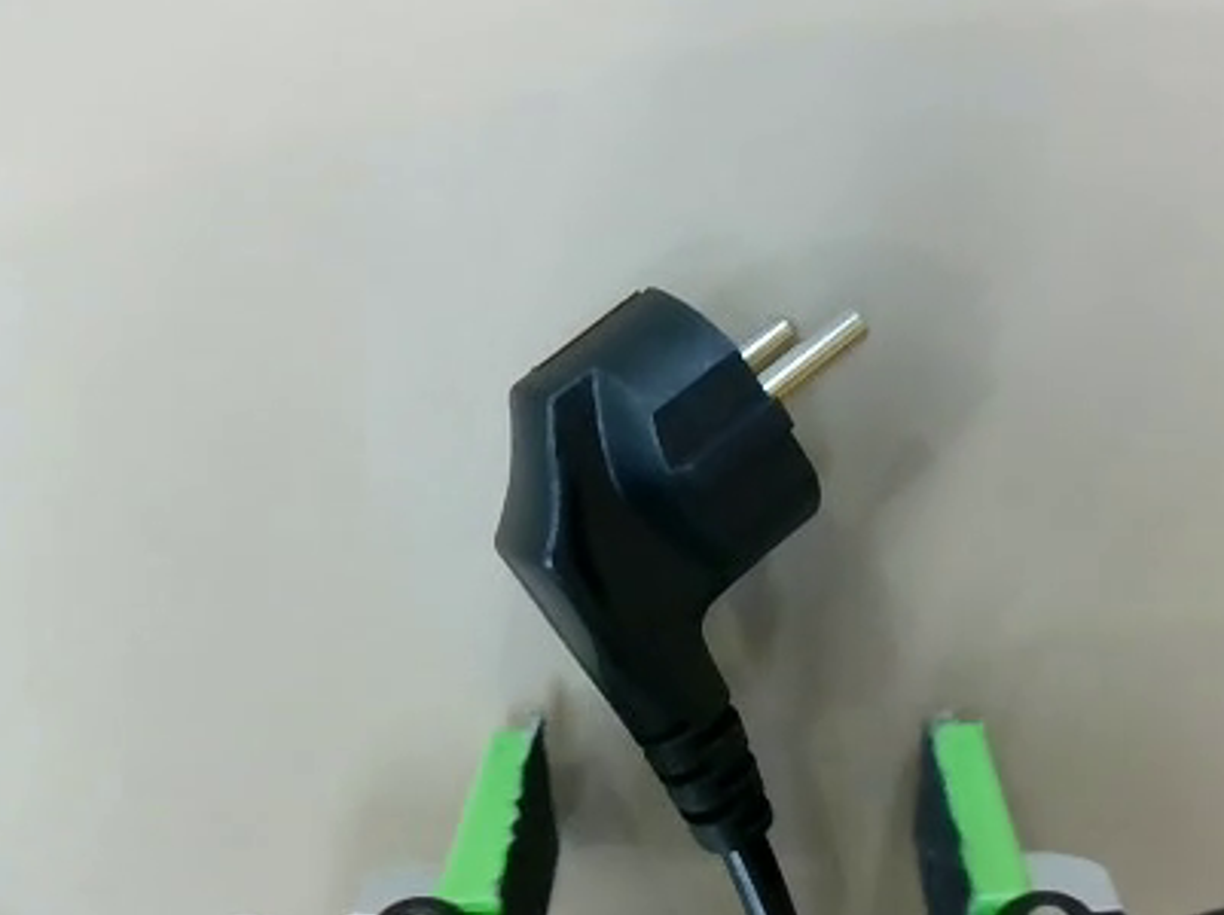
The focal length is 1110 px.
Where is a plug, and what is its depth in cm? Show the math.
Position in the image: (648, 459)
Edge pixels: (571, 651), (816, 480)
Apparent span = √((816 − 571)² + (651 − 480)²) = 299 px
Actual span ≈ 3.6 cm
Depth = focal length × actual span / apparent span = 1110 × 3.6 / 299 = 13.4 cm
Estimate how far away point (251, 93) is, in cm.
15.9
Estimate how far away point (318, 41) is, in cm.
15.8
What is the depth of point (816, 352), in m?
0.149
